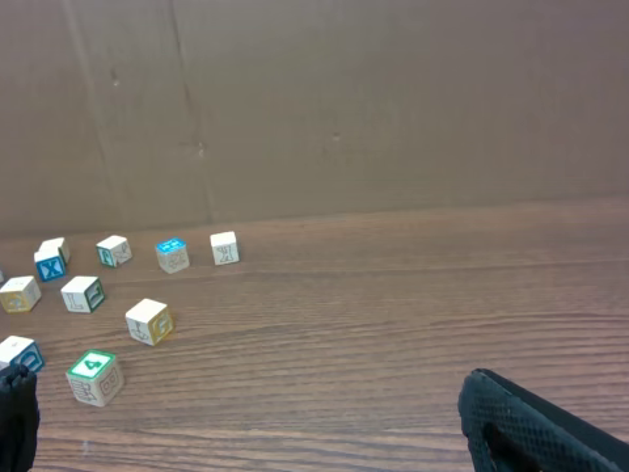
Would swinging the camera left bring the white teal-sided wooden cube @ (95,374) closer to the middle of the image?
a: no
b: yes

b

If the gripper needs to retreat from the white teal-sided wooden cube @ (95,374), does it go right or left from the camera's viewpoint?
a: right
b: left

a

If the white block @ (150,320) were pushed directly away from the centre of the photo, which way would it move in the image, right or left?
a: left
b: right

a

